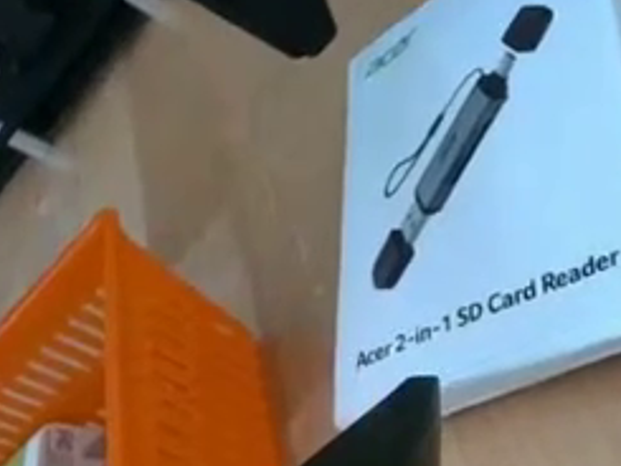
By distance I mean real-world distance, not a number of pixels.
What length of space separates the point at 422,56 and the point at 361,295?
69mm

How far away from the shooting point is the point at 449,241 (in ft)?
0.597

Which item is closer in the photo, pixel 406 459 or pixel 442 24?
pixel 406 459

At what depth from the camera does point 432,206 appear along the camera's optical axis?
0.626ft

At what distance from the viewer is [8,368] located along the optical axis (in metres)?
0.252

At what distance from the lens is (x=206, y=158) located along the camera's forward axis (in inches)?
13.12

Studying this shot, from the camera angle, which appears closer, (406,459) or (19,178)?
(406,459)

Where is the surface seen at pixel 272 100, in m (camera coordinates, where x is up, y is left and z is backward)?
(0.049, 0.012, -0.313)

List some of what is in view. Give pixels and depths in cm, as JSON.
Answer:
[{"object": "orange plastic lattice bin", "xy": [57, 441], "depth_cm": 25.2}, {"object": "matt white card box", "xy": [500, 178], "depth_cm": 17.8}]

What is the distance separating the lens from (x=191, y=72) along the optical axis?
1.257ft

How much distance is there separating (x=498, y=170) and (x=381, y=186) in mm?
39

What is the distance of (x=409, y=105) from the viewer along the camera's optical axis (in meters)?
0.217

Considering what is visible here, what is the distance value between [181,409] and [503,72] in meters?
0.108

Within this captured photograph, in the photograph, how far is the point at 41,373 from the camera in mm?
254

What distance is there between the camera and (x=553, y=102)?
6.92 inches

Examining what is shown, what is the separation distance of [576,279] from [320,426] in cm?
8.9

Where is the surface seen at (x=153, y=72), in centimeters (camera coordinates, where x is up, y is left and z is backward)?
(7.7, 7.3, -41.9)

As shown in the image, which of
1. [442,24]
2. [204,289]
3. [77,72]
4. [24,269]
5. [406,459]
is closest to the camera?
[406,459]
